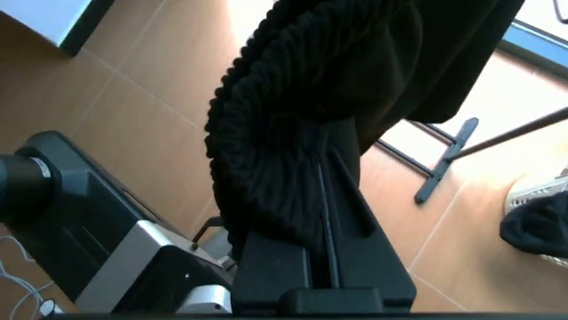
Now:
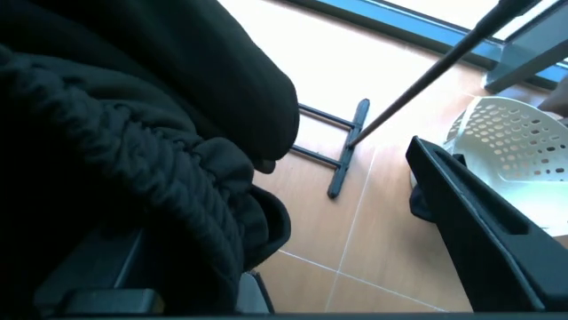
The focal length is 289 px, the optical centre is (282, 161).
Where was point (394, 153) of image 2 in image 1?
[492, 178]
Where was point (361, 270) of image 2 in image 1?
[431, 276]
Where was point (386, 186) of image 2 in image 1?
[475, 205]
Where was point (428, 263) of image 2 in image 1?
[502, 290]
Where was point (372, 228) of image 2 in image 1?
[451, 241]
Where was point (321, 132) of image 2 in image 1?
[422, 140]
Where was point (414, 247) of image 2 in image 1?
[492, 271]
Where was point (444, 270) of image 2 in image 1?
[519, 302]
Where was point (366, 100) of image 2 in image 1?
[475, 120]
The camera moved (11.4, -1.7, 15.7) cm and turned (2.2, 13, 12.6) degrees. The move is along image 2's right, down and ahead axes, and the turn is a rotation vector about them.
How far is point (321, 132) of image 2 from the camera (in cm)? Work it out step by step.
Match in image 1: (422, 140)
Lens distortion: small
With the camera's turn undone = (422, 140) rotated by (-2.2, -13, -12.6) degrees = (342, 131)
Shift in x = 342 - 321 = 21 px
Pixels from centre = 342 - 282 = 60 px
Depth = (focal length · move right - pixels from centre · move ahead) / shift = (289 · 11.4 - 60 · 15.7) / 21 = (3294.6 - 942) / 21 = 2352.6 / 21 = 112.0 cm
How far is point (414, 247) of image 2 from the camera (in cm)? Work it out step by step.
Match in image 1: (492, 271)
Lens distortion: small
With the camera's turn undone = (492, 271) rotated by (-2.2, -13, -12.6) degrees = (424, 232)
Shift in y = 232 - 247 = -15 px
Pixels from centre = 232 - 161 = 71 px
Depth = (focal length · move down - pixels from centre · move ahead) / shift = (289 · (-1.7) - 71 · 15.7) / (-15) = (-491.3 - 1114.7) / (-15) = -1606 / (-15) = 107.1 cm
